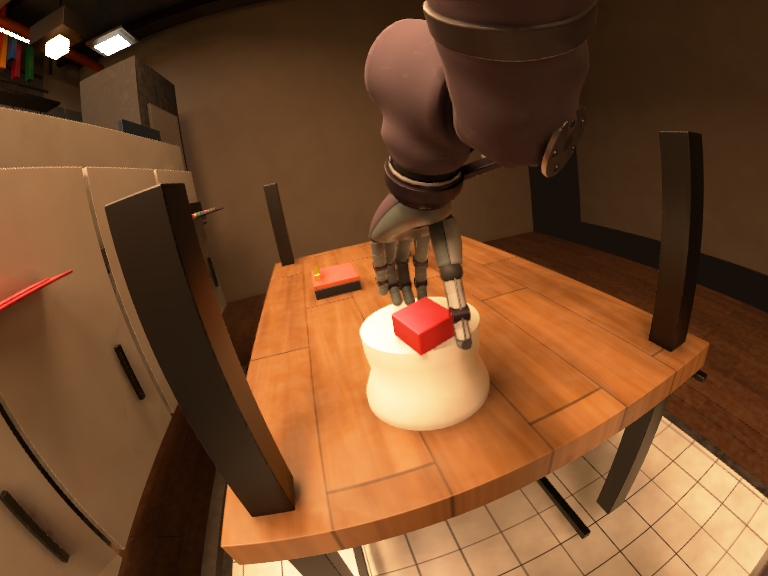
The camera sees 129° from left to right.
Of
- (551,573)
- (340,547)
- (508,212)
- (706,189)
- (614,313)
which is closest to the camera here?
(340,547)

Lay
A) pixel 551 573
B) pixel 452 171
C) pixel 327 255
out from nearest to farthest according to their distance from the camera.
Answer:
pixel 452 171 → pixel 551 573 → pixel 327 255

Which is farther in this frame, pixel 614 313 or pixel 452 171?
pixel 614 313

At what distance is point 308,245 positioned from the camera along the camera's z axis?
382.4 centimetres

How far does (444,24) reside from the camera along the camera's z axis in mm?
99

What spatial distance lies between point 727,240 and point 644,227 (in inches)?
49.15

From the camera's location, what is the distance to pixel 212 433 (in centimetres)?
24.2

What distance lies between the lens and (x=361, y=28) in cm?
316.3

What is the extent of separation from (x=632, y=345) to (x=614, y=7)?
481.5 centimetres

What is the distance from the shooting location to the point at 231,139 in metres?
3.247

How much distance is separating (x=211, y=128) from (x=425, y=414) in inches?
153.18

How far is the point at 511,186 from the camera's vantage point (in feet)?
13.789

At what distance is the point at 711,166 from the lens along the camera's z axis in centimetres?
223.7

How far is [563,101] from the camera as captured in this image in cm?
12.2

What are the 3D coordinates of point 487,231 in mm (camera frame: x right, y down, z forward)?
(1364, -745, 4313)

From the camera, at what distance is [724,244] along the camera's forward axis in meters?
2.318

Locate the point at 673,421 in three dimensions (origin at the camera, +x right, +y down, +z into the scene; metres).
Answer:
(1.289, 0.595, 1.047)

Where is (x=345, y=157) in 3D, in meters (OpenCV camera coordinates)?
(-0.432, -1.465, 3.620)

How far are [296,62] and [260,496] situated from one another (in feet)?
13.268

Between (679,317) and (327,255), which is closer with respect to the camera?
(679,317)

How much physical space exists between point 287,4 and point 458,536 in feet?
15.565

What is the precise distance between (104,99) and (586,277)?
162.73 inches

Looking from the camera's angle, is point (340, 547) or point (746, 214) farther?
point (746, 214)
